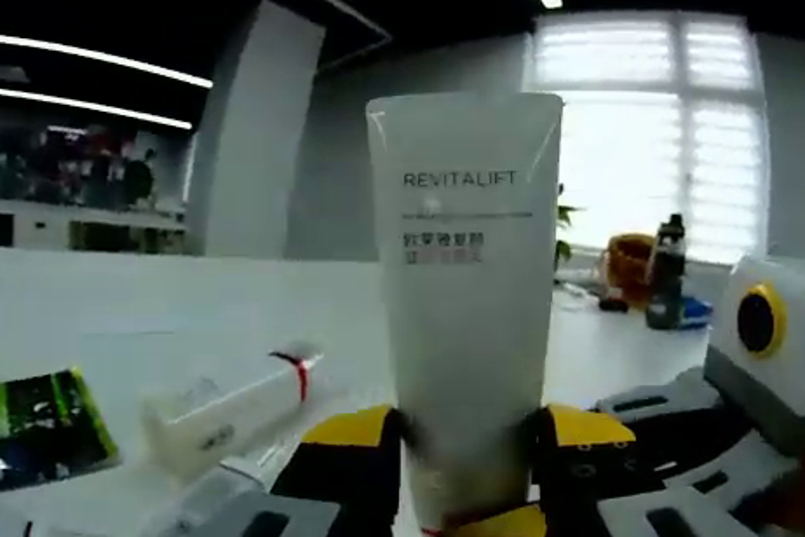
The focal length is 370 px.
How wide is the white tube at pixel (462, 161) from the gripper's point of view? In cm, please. 3.9 cm.
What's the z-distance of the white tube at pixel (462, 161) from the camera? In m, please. 0.078 m.
